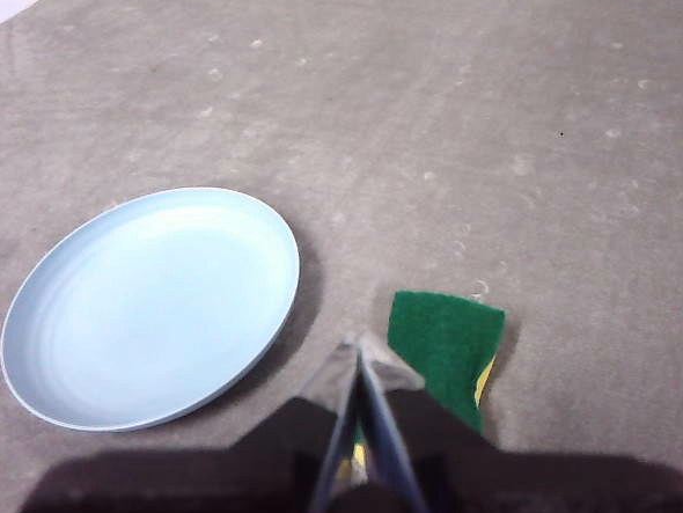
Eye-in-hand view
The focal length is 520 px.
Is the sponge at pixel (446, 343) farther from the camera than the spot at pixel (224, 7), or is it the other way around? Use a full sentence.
Between the sponge at pixel (446, 343) and the spot at pixel (224, 7), the greater distance from the camera belongs to the spot at pixel (224, 7).

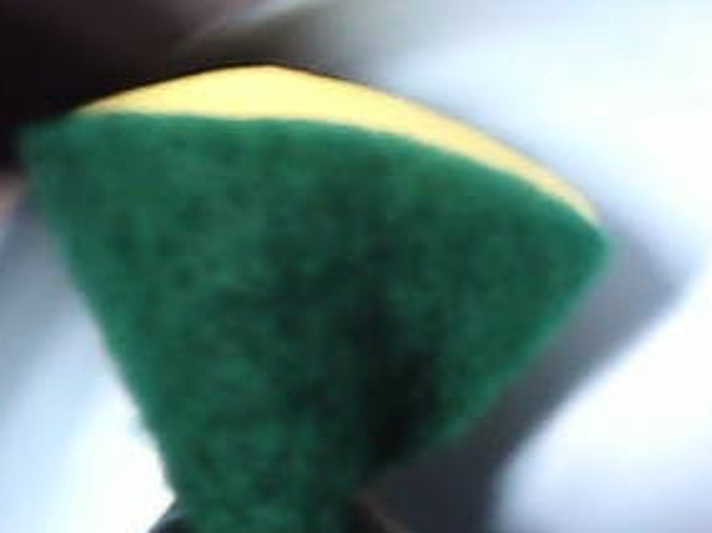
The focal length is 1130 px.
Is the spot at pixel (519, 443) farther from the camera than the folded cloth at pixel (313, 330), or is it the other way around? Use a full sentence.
Between the spot at pixel (519, 443) and the folded cloth at pixel (313, 330), the greater distance from the camera belongs to the spot at pixel (519, 443).

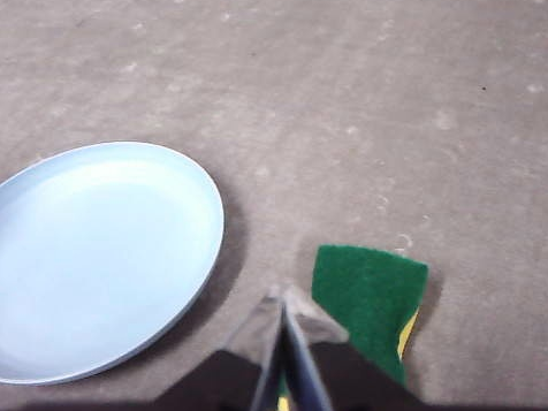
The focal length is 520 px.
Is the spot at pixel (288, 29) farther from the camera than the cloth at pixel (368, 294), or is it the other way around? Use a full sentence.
Between the spot at pixel (288, 29) and the cloth at pixel (368, 294), the greater distance from the camera belongs to the spot at pixel (288, 29).

